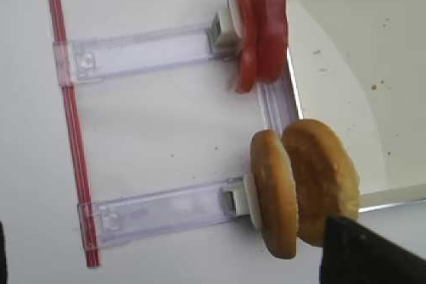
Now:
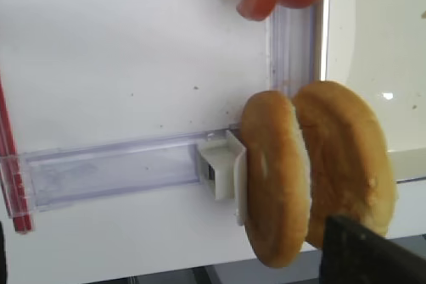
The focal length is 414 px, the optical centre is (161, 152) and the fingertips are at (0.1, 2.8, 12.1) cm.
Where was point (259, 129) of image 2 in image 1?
[258, 154]
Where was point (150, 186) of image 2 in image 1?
[190, 225]
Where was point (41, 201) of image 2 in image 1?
[107, 238]
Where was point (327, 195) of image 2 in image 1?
[314, 194]
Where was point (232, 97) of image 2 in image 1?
[243, 153]
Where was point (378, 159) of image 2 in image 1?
[336, 151]
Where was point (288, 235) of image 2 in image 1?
[282, 209]
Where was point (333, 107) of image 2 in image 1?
[302, 128]
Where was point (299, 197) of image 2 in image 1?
[285, 176]
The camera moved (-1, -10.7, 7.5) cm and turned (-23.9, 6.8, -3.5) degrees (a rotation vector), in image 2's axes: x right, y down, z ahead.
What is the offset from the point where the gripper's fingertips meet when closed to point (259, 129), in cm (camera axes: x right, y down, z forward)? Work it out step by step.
In image 1: (258, 154)
Lens distortion: small
Without the rotation = (258, 154) rotated by (23.9, -6.8, 3.5) degrees = (218, -22)
Shift in y = -22 - 129 = -151 px
Pixels from centre = -22 - 152 = -174 px
Depth = (focal length * move down - pixels from centre * move ahead) / shift = (414 * (-10.7) - (-174) * 7.5) / (-151) = (-4429.8 - (-1305)) / (-151) = -3124.8 / (-151) = 20.7 cm
Right of the camera = (x - centre x) * depth / focal length = (259 - 161) * 20.7 / 414 = 4.9 cm
Down from the camera = (y - centre y) * depth / focal length = (129 - 152) * 20.7 / 414 = -1.1 cm
From the fingertips = (right, down, depth) - fingertips = (4.9, -1.1, 20.7) - (0.1, 2.8, 12.1) = (4.8, -3.9, 8.6) cm
Between the fingers? no
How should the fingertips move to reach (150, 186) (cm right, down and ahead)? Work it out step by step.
In image 1: (190, 225)
Lens distortion: small
Without the rotation = (190, 225) rotated by (23.9, -6.8, 3.5) degrees = (141, 50)
Shift in y = 50 - 186 = -136 px
Pixels from centre = 50 - 152 = -102 px
Depth = (focal length * move down - pixels from centre * move ahead) / shift = (414 * (-10.7) - (-102) * 7.5) / (-136) = (-4429.8 - (-765)) / (-136) = -3664.8 / (-136) = 26.9 cm
Right of the camera = (x - centre x) * depth / focal length = (150 - 161) * 26.9 / 414 = -0.7 cm
Down from the camera = (y - centre y) * depth / focal length = (186 - 152) * 26.9 / 414 = 2.2 cm
From the fingertips = (right, down, depth) - fingertips = (-0.7, 2.2, 26.9) - (0.1, 2.8, 12.1) = (-0.8, -0.6, 14.8) cm
Between the fingers? no
